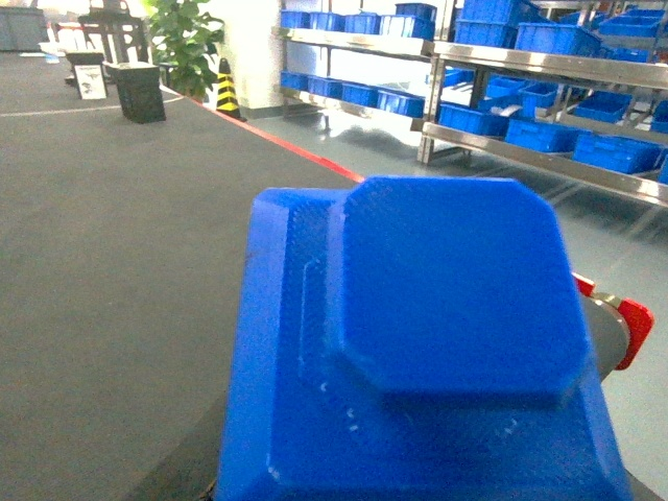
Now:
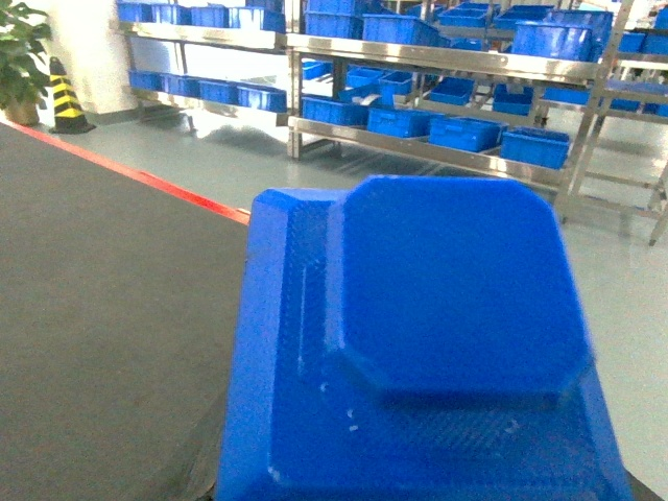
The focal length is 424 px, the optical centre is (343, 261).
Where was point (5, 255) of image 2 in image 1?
[232, 214]
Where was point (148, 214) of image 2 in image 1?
hidden
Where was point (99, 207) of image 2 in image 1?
[293, 185]
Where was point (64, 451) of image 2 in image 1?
hidden
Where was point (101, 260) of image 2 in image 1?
hidden
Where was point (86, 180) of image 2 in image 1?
[278, 162]
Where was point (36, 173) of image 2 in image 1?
[239, 153]
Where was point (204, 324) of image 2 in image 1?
hidden
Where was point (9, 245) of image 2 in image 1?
[233, 207]
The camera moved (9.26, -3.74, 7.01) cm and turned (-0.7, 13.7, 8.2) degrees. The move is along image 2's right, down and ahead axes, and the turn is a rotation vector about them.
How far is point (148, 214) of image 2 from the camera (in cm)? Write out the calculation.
Match in image 1: hidden, so can't triangulate
Estimated depth ~ 65.5 cm
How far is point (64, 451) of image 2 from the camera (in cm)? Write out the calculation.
Match in image 1: hidden, so can't triangulate
Estimated depth ~ 30.2 cm
